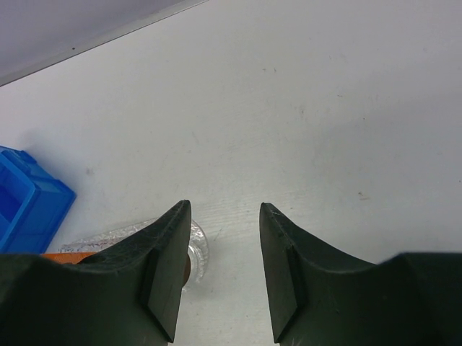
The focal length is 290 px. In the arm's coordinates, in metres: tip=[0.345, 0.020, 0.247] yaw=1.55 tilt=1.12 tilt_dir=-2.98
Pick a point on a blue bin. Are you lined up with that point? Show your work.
Blue bin: at (36, 202)
Spot straight below the gripper: (290, 225)
Offset right in the image ~ -0.388 m
Offset up in the image ~ 0.035 m
Image right, in the arm's axes = (cos(yaw), sin(yaw)) = (cos(1.55), sin(1.55)) = (0.021, 1.000)
Image up, in the arm's axes = (-sin(yaw), cos(yaw)) = (-1.000, 0.021)
Move = offset right * image right + offset up * image up = -0.388 * (0.021, 1.000) + 0.035 * (-1.000, 0.021) = (-0.043, -0.387) m
Target = tip + move = (0.345, 0.020) + (-0.043, -0.387) = (0.302, -0.367) m
Distance to move = sqrt((-0.043)**2 + (-0.387)**2) = 0.389 m
Lined up (within 0.02 m)? 0.389 >= 0.02, so no
